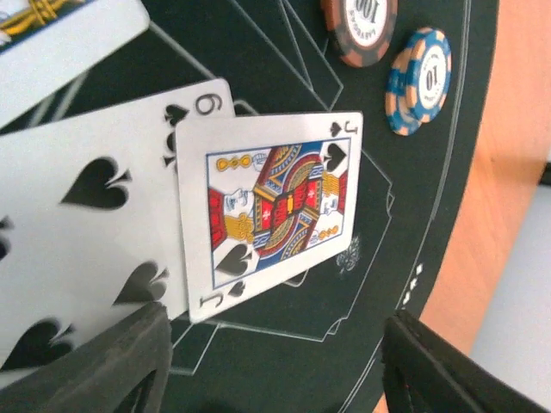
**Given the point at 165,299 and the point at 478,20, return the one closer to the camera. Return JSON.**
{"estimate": "point at 165,299"}

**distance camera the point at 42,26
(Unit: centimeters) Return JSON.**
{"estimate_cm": 6.3}

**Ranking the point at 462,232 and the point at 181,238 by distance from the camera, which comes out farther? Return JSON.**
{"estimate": "point at 462,232"}

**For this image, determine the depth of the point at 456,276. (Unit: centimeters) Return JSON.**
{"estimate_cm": 29.5}

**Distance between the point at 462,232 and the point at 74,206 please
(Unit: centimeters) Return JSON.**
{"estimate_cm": 28.5}

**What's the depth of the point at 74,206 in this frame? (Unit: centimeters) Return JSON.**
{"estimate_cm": 7.4}

